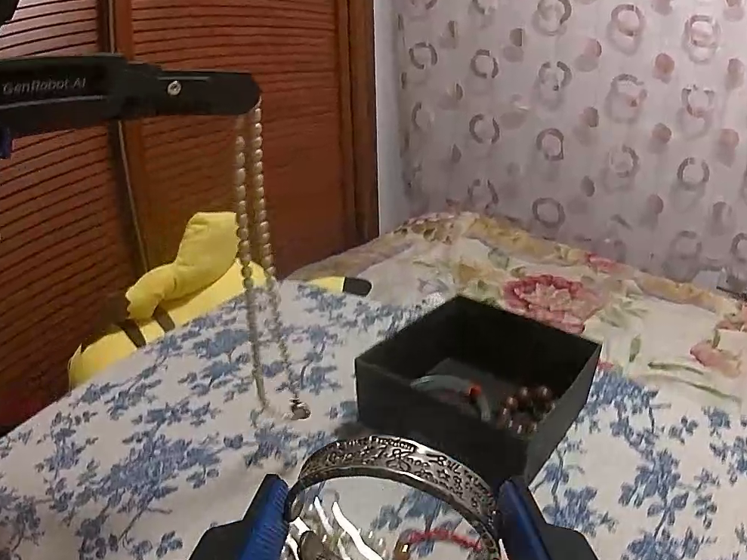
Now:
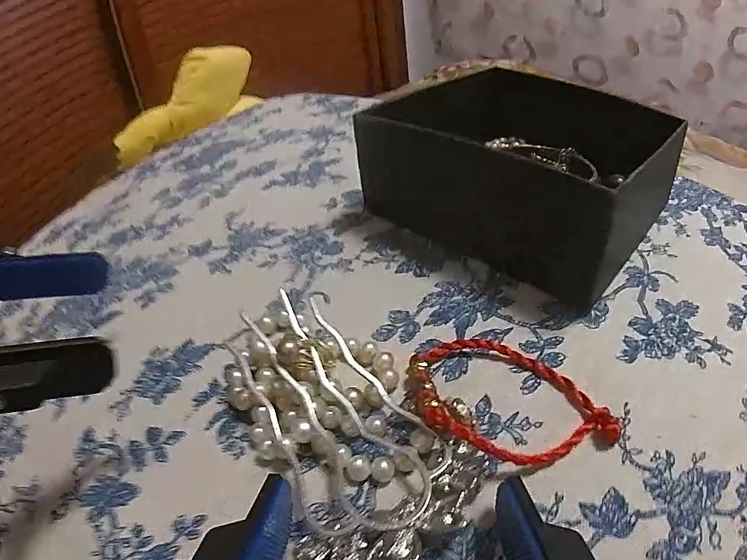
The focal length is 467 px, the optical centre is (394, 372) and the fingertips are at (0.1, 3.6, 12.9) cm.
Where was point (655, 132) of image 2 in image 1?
[577, 355]
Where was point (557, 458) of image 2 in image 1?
out of view
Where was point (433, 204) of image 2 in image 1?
[410, 430]
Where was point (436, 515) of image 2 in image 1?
out of view
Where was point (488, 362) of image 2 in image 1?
[445, 544]
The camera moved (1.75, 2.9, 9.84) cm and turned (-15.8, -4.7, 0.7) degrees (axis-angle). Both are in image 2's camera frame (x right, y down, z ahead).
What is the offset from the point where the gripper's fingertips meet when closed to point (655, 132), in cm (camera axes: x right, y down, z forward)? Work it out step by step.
Same point in image 1: (577, 355)
Lens distortion: too large to triangulate
Depth ≈ 20.1 cm
Right of the camera ≈ 14.4 cm
Down from the camera ≈ -13.2 cm
From the fingertips = (right, down, depth) − fingertips = (14.4, -13.2, 20.1) − (0.1, 3.6, 12.9) = (14.3, -16.8, 7.2) cm
If I closed now, would that point be between the fingertips? no
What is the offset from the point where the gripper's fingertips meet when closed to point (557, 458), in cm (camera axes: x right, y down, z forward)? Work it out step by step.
Same point in image 1: out of view, so can't triangulate
Depth ≈ 13.8 cm
Right of the camera ≈ 5.1 cm
Down from the camera ≈ 2.7 cm
From the fingertips = (right, down, depth) − fingertips = (5.1, 2.7, 13.8) − (0.1, 3.6, 12.9) = (5.0, -0.9, 0.9) cm
If I closed now, would that point be between the fingertips? maybe
